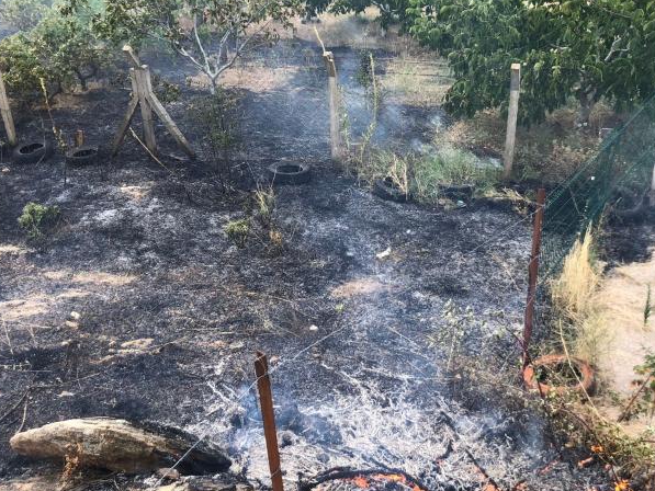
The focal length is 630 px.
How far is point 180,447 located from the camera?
5026mm

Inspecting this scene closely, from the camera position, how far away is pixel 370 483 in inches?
186

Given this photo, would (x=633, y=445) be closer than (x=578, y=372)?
Yes

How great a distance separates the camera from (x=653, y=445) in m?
4.90

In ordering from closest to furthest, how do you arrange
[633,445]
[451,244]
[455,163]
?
[633,445], [451,244], [455,163]

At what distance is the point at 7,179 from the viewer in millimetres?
10324

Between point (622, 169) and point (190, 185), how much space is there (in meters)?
6.53

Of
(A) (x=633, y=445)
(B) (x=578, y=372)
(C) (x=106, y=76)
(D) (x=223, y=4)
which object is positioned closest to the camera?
(A) (x=633, y=445)

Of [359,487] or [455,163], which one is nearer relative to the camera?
[359,487]

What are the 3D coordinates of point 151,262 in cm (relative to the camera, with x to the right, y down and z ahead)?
(-218, 21, 801)

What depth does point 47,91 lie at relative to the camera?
13.2 m

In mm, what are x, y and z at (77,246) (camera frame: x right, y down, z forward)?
(-3236, 7, 8386)

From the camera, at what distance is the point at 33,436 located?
196 inches

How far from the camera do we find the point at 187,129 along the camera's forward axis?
39.5 feet

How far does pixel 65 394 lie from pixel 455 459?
3.52m

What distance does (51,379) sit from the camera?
6.05 m

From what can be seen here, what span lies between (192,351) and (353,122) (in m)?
7.19

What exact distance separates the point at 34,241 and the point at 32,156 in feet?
9.73

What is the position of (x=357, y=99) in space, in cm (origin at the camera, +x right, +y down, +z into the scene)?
(65, -316, 1364)

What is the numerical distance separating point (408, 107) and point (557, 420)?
903 cm

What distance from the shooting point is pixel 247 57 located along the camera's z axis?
1672 centimetres

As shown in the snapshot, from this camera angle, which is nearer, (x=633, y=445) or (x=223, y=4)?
(x=633, y=445)

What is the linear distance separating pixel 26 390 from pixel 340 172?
598 centimetres
